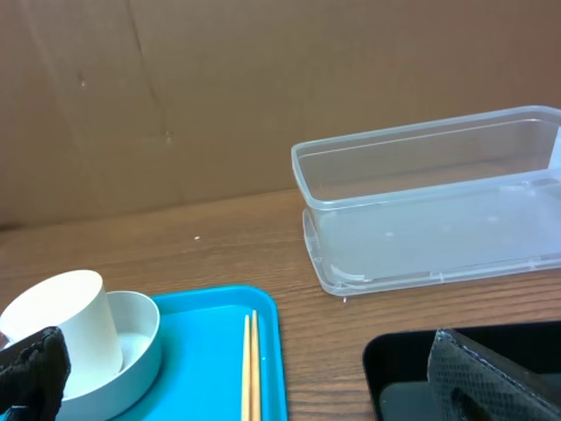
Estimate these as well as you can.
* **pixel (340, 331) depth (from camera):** 345 millimeters
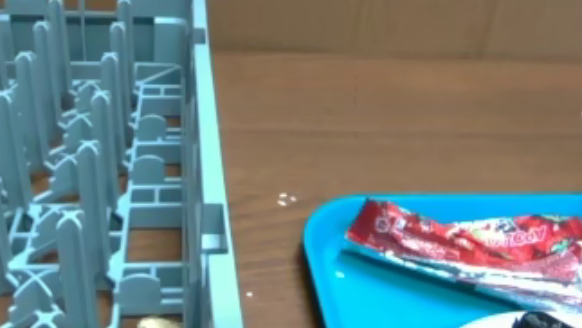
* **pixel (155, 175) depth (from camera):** 374 millimeters
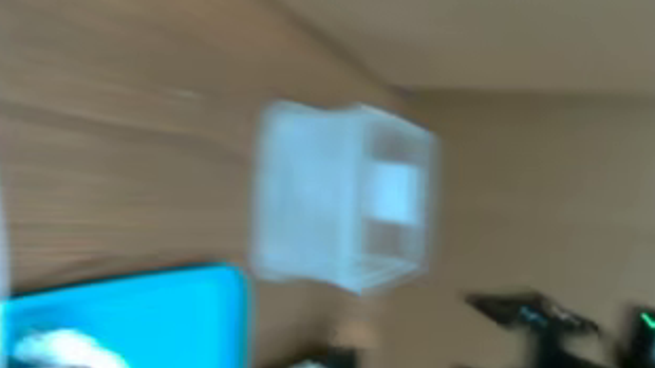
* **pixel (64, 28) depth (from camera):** 420 millimeters
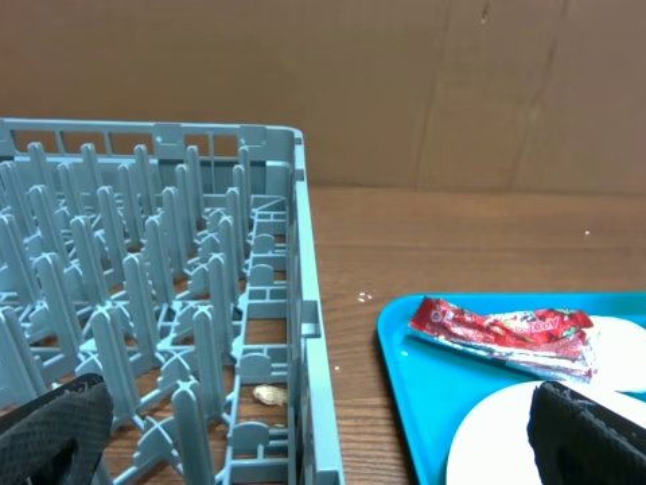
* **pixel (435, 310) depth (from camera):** 327 millimeters
